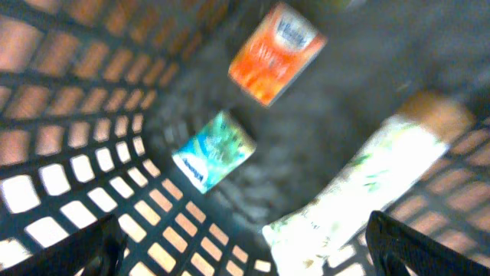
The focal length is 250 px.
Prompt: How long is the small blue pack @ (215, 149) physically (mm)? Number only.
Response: 77

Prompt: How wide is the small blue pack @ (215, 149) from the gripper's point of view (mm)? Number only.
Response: 50

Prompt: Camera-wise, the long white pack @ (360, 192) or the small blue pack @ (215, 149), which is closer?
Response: long white pack

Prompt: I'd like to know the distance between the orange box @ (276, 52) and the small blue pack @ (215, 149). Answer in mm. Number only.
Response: 106

